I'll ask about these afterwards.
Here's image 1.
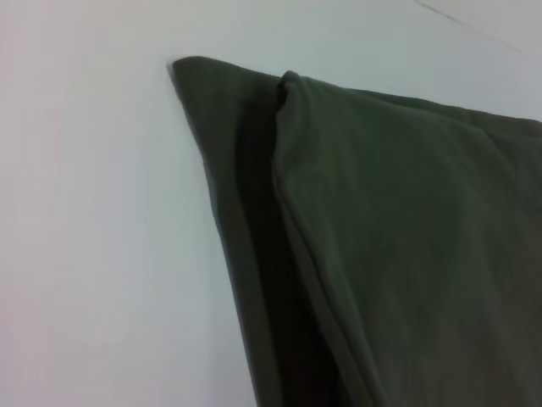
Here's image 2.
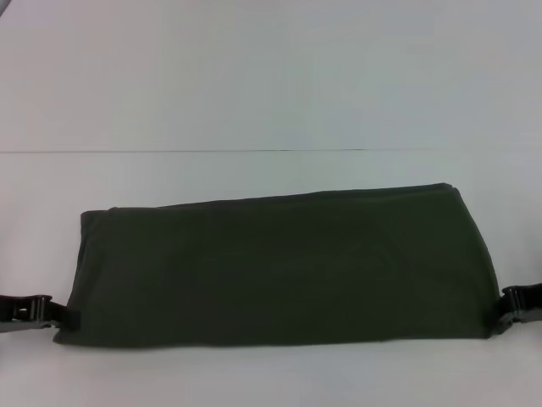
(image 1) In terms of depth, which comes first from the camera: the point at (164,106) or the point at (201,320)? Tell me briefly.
The point at (201,320), I think.
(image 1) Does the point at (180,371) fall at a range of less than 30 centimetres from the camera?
yes
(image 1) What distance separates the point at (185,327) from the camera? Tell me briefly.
20.0 centimetres, roughly.
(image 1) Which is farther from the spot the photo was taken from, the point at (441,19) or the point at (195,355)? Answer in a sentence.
The point at (441,19) is more distant.
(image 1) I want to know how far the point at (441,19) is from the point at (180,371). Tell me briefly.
Roughly 37.6 centimetres.
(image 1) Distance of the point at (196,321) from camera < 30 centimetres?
yes
